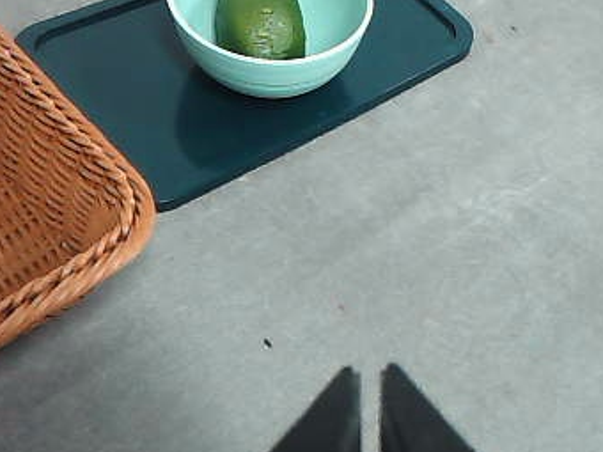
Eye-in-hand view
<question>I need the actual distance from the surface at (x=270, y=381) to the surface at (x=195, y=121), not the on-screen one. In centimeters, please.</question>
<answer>17 centimeters</answer>
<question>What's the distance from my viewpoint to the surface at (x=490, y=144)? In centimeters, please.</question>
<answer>49 centimeters</answer>
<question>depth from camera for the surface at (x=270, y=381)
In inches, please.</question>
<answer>16 inches</answer>
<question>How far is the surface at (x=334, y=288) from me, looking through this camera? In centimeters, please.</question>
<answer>43 centimeters</answer>
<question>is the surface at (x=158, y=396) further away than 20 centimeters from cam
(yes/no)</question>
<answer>Yes</answer>
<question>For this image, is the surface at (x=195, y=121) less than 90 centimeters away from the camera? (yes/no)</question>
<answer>Yes</answer>
